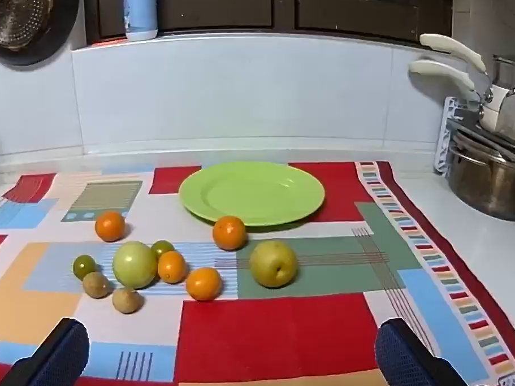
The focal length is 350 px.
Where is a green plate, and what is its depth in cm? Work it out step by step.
Location: (266, 193)
Edges: (179, 194), (324, 194)
Size in the image = 324 − 179 = 145 px
Real size ≈ 21.6 cm
Distance from the camera = focal length × real size ÷ size in the image = 350 × 21.6 ÷ 145 = 52.1 cm
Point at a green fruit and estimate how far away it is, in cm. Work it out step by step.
Location: (134, 265)
Edges: (112, 265), (156, 265)
Size in the image = 156 − 112 = 44 px
Real size ≈ 4.6 cm
Distance from the camera = focal length × real size ÷ size in the image = 350 × 4.6 ÷ 44 = 36.6 cm
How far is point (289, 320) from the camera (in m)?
0.316
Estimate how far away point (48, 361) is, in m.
0.075
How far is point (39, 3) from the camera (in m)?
0.439
